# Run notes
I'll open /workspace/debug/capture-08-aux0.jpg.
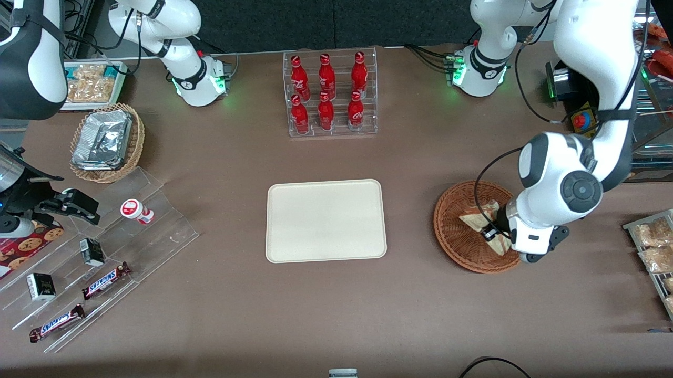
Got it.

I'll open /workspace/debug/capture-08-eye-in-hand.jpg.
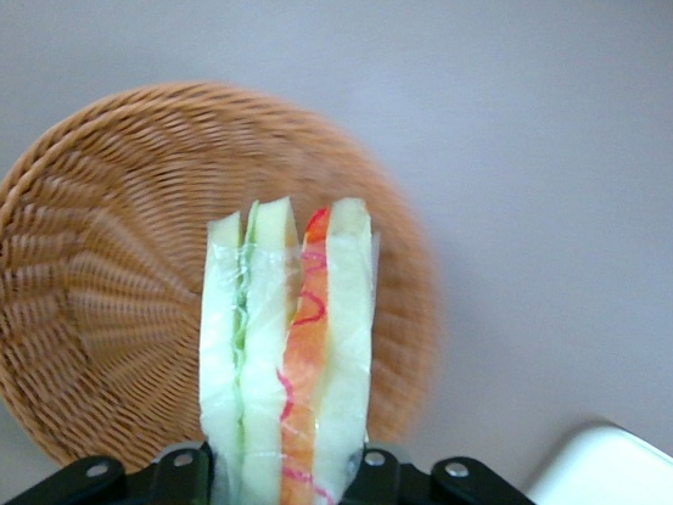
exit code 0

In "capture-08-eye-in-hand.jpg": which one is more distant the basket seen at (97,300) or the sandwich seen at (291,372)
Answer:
the basket
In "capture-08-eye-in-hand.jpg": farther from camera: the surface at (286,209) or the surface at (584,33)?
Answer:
the surface at (584,33)
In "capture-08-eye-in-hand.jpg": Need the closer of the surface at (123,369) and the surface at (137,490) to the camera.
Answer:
the surface at (137,490)
